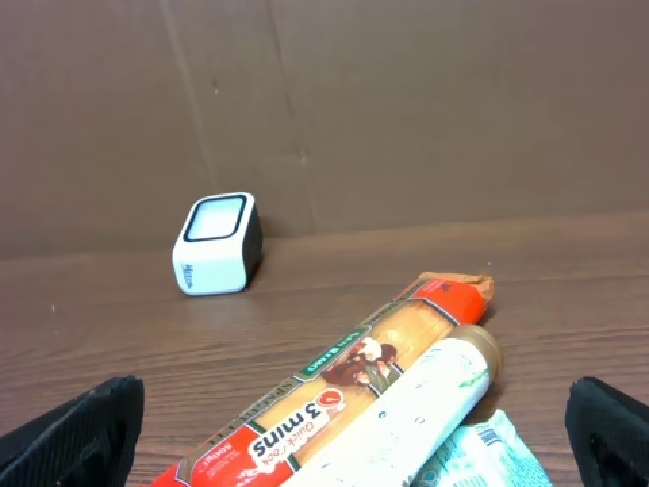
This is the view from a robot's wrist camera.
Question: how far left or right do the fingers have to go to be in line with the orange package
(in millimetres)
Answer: left: 56 mm

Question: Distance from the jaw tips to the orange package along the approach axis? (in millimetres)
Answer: 118 mm

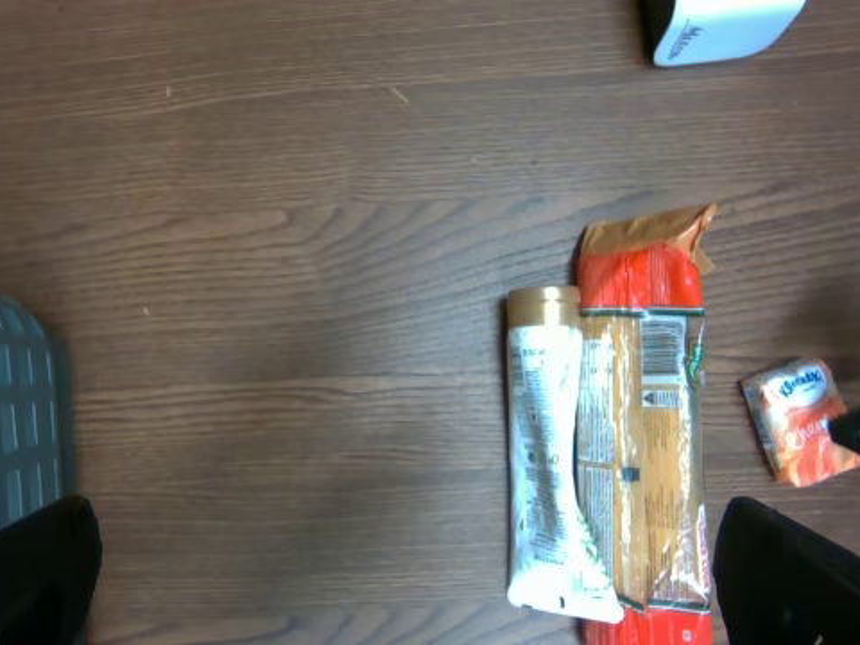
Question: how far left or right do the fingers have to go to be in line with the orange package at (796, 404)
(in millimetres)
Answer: right: 264 mm

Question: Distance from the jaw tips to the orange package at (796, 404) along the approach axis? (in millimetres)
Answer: 251 mm

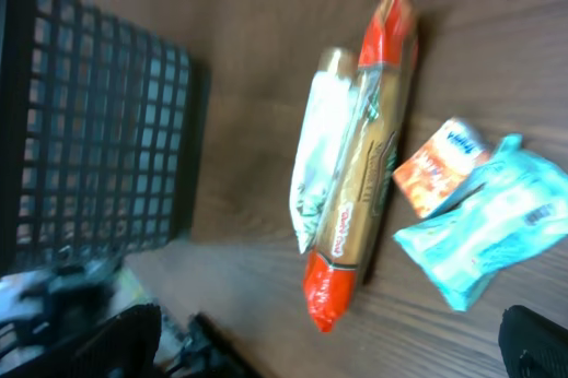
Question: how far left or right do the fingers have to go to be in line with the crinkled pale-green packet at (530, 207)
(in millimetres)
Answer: right: 137 mm

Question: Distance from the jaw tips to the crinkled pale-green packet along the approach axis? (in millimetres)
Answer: 146 mm

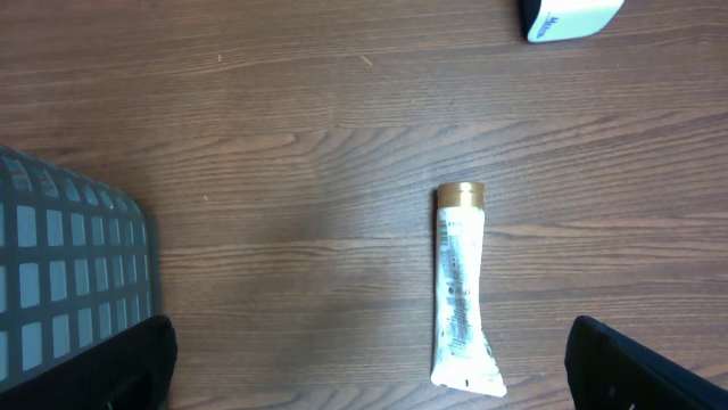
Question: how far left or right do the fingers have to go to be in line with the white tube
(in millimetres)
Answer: right: 97 mm

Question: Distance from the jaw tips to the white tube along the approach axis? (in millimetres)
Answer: 188 mm

